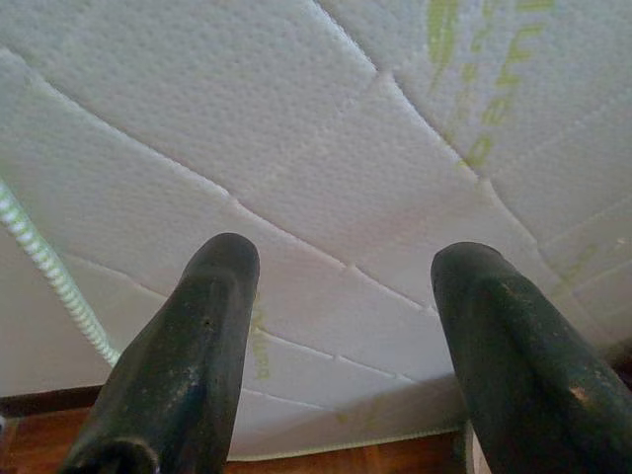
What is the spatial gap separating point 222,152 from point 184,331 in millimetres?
138

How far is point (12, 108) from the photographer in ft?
0.512

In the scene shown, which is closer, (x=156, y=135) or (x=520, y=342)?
(x=520, y=342)

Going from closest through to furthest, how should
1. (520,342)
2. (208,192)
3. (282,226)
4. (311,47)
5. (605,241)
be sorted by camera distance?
(520,342), (311,47), (208,192), (282,226), (605,241)

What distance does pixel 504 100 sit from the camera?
191 millimetres

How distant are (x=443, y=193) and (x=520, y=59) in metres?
0.079

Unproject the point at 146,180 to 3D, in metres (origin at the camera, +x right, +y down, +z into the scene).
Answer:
(-0.083, -0.027, 0.192)

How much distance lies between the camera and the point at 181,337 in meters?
0.062

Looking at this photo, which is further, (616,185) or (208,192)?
(616,185)

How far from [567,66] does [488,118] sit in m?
0.039

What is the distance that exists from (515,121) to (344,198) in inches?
3.77

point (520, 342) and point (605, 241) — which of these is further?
point (605, 241)

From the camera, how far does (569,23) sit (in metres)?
0.166

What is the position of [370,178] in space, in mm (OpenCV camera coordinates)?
(28, -31, 215)

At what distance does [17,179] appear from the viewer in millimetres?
179

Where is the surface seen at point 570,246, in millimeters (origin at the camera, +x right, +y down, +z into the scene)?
(191, 8, 304)

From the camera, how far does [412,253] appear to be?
27.4 cm

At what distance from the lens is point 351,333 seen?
1.155ft

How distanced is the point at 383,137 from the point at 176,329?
0.157 meters

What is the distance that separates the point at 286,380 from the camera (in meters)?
0.412

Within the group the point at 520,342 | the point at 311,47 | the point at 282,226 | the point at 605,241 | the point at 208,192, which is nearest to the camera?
the point at 520,342

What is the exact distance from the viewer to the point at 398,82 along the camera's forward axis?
17.5 centimetres
